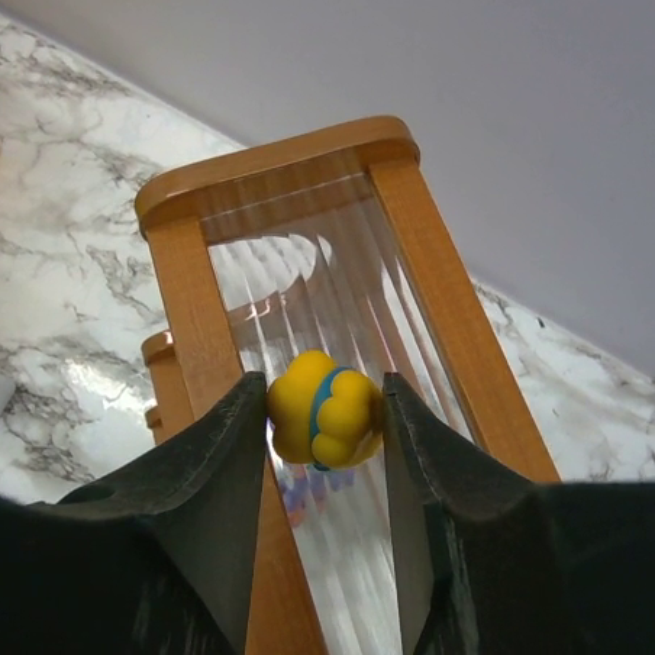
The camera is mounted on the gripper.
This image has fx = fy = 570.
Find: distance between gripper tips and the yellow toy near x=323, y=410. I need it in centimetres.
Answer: Approximately 1.6 centimetres.
